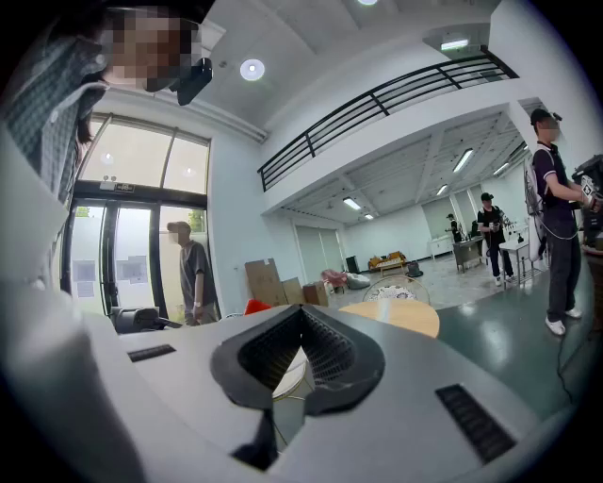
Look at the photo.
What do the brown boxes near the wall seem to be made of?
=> Cardboard
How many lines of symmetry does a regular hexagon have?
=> A regular hexagon has six lines of symmetry.
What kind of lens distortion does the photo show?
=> Strong fisheye distortion with dark corners
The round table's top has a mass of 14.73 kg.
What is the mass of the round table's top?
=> 14.73 kg
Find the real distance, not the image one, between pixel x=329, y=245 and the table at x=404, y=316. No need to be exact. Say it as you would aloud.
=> Five hundred forty-one centimetres
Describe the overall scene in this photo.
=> A wide view from a gripper shows a bright, high-ceilinged indoor space with an upper level behind a black railing. Several people in caps are standing around the room, some near tables and equipment. Tall glass doors are on the left, and cardboard boxes and a round table are farther back.
